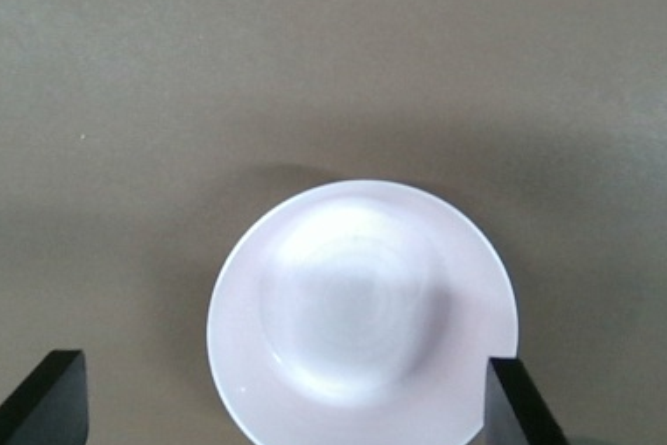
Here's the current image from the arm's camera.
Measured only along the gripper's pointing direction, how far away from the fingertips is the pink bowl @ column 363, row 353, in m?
Around 0.131m to go.
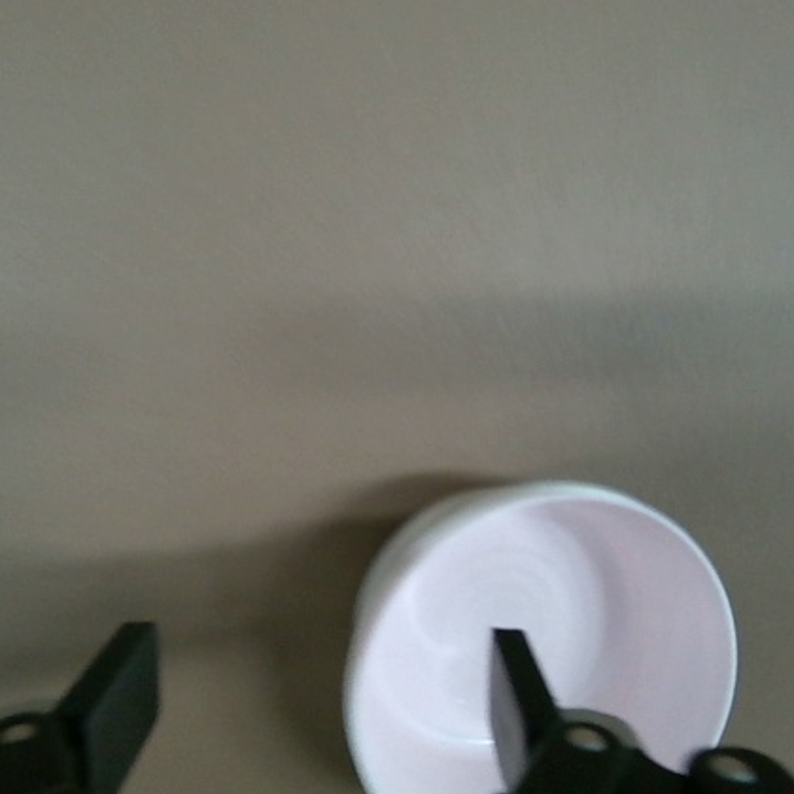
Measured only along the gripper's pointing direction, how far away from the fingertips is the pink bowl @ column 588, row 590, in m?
Around 0.081m to go.
